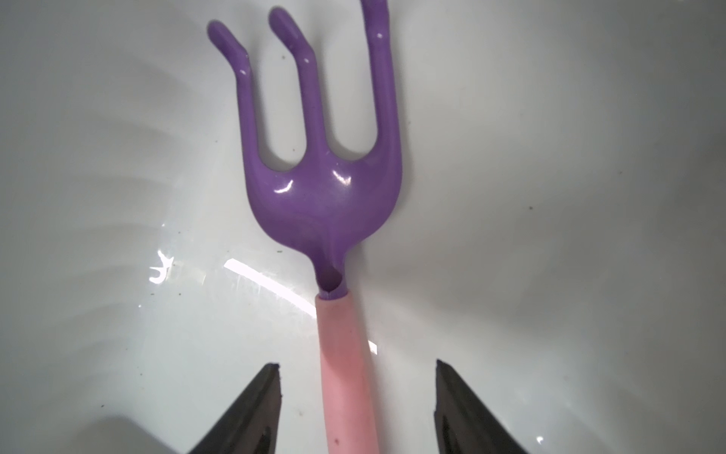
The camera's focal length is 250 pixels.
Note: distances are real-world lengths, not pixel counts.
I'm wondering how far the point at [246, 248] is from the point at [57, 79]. Approx. 0.080 metres
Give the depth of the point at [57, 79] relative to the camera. Approx. 0.073 metres
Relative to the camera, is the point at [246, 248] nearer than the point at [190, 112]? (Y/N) N
